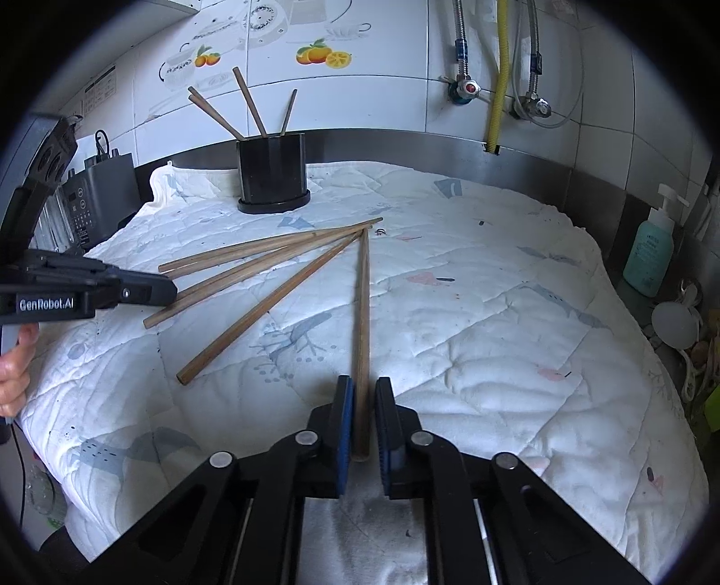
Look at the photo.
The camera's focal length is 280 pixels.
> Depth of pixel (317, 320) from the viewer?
6.7 in
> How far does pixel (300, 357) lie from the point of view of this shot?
5.7 in
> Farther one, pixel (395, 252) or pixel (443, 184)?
pixel (443, 184)
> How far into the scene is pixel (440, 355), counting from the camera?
5.8 in
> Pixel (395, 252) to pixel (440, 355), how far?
5.1 in
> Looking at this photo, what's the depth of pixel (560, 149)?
14.7 in
